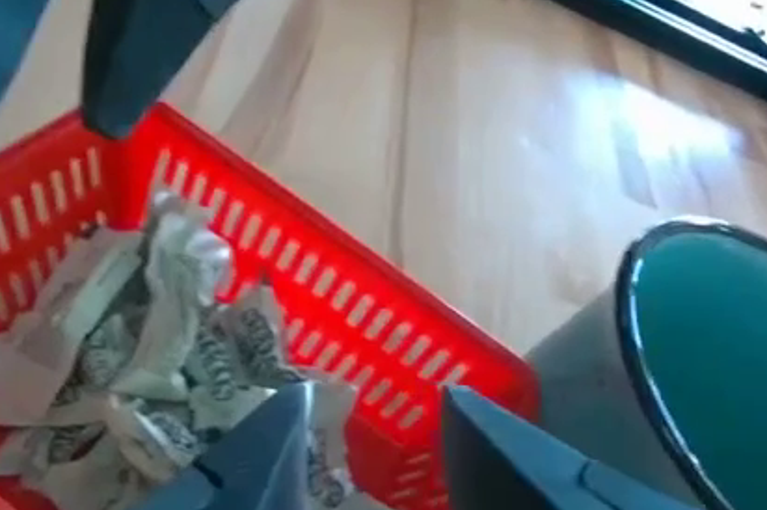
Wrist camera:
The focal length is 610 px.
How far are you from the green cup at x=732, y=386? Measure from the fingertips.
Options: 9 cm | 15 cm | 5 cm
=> 15 cm
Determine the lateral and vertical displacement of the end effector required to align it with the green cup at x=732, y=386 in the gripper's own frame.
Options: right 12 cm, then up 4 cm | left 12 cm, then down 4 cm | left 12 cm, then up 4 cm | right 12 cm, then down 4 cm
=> right 12 cm, then down 4 cm
